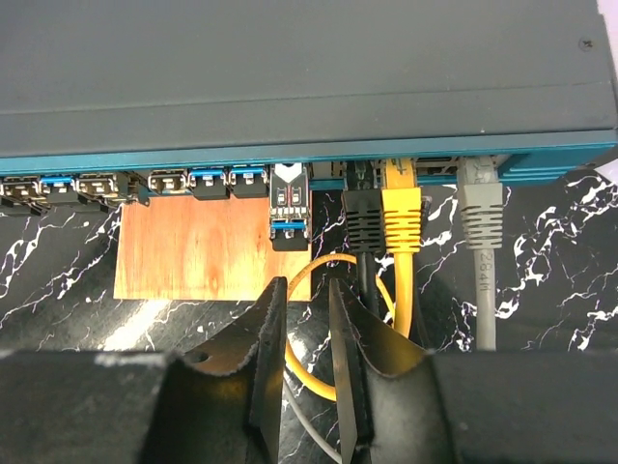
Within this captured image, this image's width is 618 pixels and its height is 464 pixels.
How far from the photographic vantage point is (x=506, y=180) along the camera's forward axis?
0.507 ft

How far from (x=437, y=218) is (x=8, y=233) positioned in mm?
515

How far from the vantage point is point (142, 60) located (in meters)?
0.13

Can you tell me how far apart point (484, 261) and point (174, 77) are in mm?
125

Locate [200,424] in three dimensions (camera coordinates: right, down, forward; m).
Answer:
(-0.016, 0.028, 0.055)

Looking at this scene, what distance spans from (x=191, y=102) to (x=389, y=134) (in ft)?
0.22

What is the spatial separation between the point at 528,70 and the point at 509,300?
36.6cm

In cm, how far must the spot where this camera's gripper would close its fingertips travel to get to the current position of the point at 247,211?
30.3

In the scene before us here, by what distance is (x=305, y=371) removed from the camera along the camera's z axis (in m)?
0.20

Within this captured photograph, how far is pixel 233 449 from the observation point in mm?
69

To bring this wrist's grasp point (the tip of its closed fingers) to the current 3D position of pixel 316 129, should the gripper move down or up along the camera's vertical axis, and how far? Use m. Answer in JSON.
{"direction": "up", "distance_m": 0.054}

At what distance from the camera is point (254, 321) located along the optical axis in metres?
0.10

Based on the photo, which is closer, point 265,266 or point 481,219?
point 481,219

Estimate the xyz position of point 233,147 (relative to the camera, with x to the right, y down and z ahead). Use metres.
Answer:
(-0.026, -0.029, 0.125)

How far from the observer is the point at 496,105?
4.82 inches

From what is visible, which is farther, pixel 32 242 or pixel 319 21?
pixel 32 242

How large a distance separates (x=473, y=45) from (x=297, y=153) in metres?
0.07

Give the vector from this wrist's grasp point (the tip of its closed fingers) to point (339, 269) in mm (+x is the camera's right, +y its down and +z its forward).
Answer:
(32, 19, 289)

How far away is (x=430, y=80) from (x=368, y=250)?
6.0 cm

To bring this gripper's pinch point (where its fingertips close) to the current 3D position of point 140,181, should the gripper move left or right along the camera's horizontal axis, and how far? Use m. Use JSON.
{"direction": "left", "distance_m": 0.067}

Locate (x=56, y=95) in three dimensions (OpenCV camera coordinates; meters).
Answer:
(-0.090, -0.049, 0.131)

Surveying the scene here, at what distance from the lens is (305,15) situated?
13.2 centimetres

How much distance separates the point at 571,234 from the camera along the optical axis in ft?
1.45

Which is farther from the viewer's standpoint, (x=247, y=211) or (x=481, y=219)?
(x=247, y=211)

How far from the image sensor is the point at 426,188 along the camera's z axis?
1.492ft
